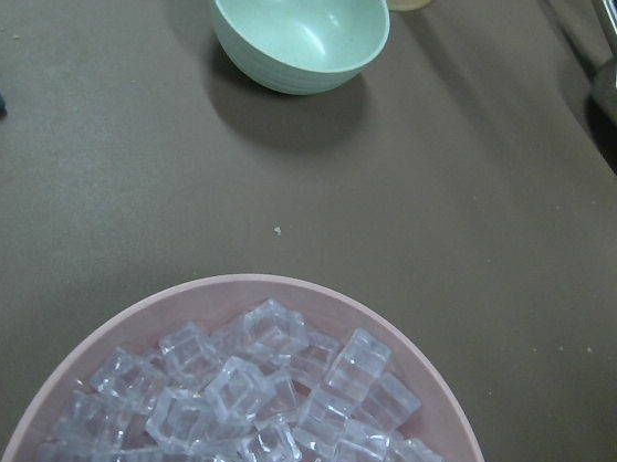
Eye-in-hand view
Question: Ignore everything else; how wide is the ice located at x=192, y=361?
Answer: 2.4 cm

